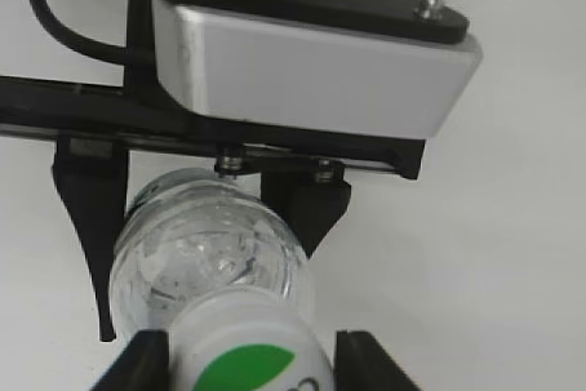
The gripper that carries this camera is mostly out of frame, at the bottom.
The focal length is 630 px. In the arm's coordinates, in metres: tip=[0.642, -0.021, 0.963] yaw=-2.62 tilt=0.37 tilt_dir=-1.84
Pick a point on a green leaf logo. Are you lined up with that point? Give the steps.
Green leaf logo: at (235, 374)
Where the gripper would land: (254, 380)
Offset right in the picture ≈ -0.006 m
Offset up in the picture ≈ 0.006 m
Picture right, in the arm's axes = (cos(yaw), sin(yaw)) = (cos(-2.62), sin(-2.62)) = (-0.867, -0.498)
Picture up, in the arm's axes = (-sin(yaw), cos(yaw)) = (0.498, -0.867)
Move = offset right × picture right + offset up × picture up = -0.006 × (-0.867, -0.498) + 0.006 × (0.498, -0.867) = (0.008, -0.002) m
Target = tip + move = (0.642, -0.021) + (0.008, -0.002) = (0.650, -0.023) m
Length of the move = √(0.008² + (-0.002)²) = 0.008 m
Lined up (within 0.02 m)? 0.008 < 0.02, so yes
